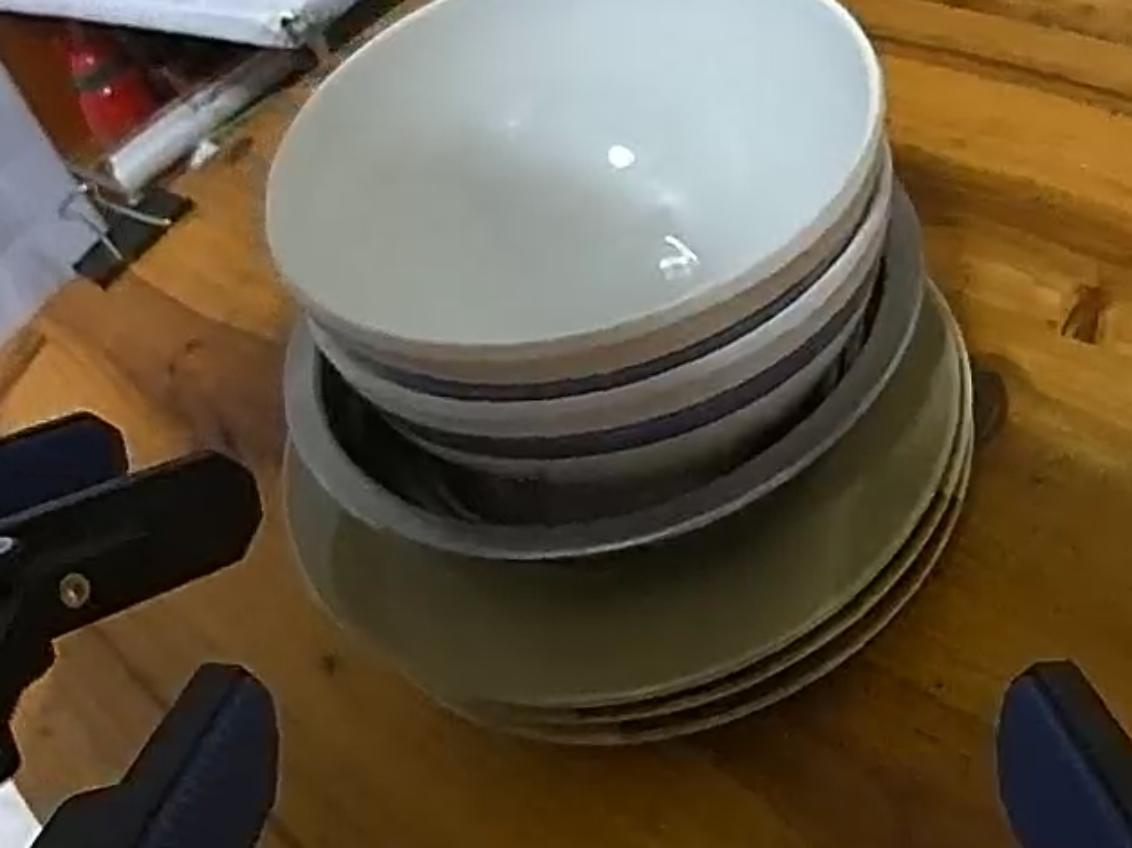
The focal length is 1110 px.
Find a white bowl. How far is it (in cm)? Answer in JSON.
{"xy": [587, 159], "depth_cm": 22.8}
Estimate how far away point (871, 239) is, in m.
0.18
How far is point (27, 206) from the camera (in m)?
1.11
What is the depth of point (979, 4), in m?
0.36
